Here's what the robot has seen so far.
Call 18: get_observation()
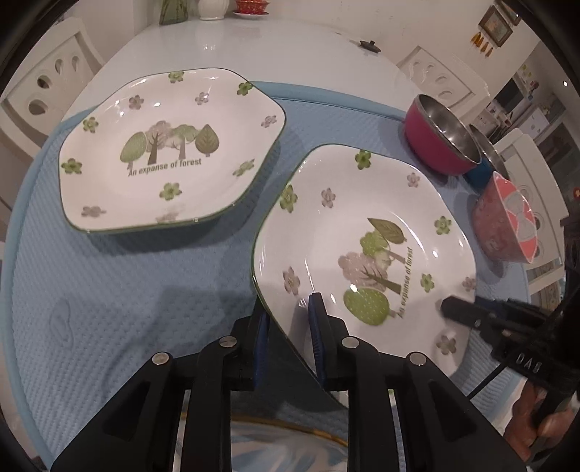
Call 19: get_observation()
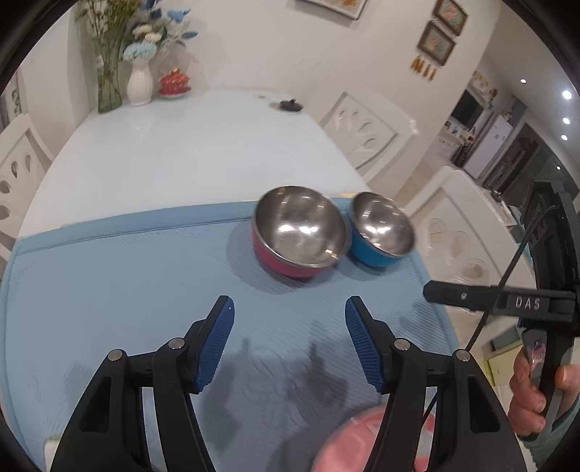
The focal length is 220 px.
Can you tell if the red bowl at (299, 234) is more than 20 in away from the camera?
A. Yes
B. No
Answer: B. No
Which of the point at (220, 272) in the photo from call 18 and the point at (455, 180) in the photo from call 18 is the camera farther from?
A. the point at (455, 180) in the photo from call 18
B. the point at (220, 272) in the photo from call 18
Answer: A. the point at (455, 180) in the photo from call 18
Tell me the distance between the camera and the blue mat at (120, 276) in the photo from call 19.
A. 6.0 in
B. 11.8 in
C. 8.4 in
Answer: C. 8.4 in
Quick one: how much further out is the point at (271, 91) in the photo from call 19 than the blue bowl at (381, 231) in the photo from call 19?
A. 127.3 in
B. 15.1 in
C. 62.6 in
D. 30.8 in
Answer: B. 15.1 in
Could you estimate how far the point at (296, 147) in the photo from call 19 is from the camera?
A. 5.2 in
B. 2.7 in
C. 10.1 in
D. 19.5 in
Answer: D. 19.5 in
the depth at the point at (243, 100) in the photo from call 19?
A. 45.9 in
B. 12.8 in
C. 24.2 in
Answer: C. 24.2 in
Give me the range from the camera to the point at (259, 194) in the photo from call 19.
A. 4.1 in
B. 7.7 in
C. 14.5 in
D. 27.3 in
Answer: C. 14.5 in
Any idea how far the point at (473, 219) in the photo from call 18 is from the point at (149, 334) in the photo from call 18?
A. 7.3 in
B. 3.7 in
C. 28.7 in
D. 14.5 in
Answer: D. 14.5 in
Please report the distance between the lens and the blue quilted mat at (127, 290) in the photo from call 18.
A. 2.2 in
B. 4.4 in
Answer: B. 4.4 in
